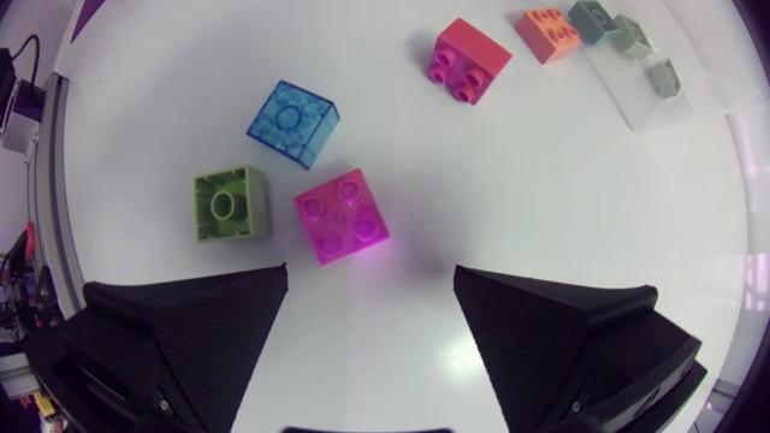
estimated width of the magenta brick at (341, 218) (cm) = 3
